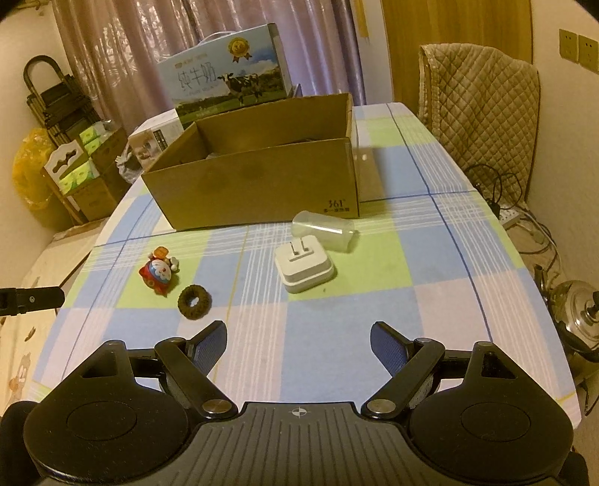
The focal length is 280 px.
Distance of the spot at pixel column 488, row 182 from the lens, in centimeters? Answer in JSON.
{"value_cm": 73}

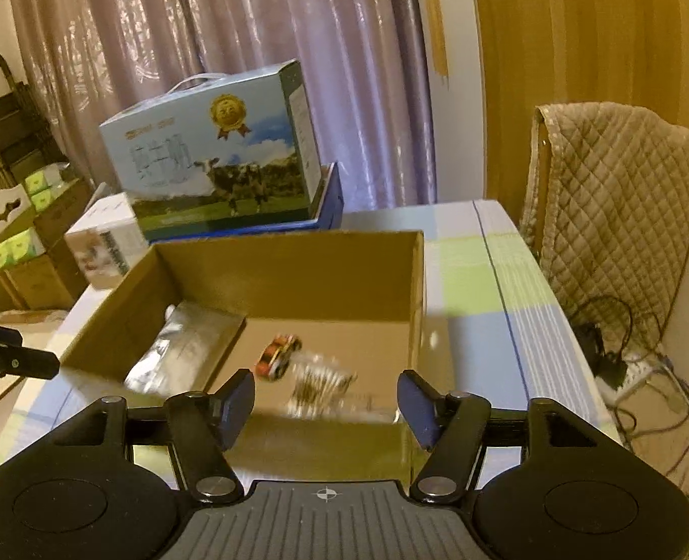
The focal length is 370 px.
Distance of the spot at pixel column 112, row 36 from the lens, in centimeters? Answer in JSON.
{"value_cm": 114}

